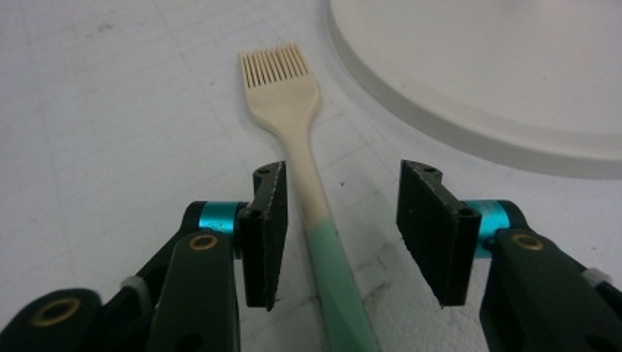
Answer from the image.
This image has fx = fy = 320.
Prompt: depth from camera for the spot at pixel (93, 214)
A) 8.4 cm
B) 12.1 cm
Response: B)

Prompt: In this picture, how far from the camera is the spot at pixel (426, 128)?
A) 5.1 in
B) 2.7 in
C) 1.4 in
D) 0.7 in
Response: A)

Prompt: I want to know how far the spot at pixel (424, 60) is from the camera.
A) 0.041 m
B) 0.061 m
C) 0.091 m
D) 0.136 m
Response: D)

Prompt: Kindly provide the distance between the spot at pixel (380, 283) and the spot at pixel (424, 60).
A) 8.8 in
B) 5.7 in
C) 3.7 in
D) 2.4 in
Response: C)

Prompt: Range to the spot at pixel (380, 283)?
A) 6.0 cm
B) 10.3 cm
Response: B)

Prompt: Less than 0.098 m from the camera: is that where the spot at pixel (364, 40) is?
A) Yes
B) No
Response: B)

